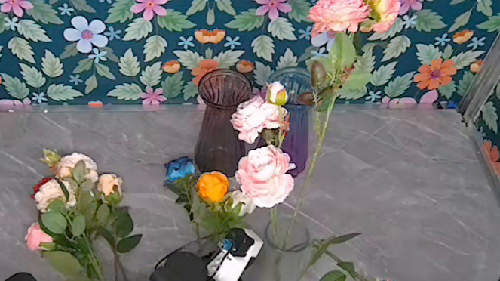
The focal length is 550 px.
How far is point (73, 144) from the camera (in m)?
1.156
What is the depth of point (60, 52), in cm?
114.9
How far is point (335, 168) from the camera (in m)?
1.120
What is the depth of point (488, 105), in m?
1.205
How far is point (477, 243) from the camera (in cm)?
101.3
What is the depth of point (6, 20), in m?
1.085
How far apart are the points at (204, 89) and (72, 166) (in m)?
0.279
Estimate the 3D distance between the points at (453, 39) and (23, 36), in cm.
87.4
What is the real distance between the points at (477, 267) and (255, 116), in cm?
55.3
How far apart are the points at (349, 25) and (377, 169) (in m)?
0.523
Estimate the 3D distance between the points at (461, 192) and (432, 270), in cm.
19.4
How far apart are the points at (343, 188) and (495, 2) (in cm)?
45.8
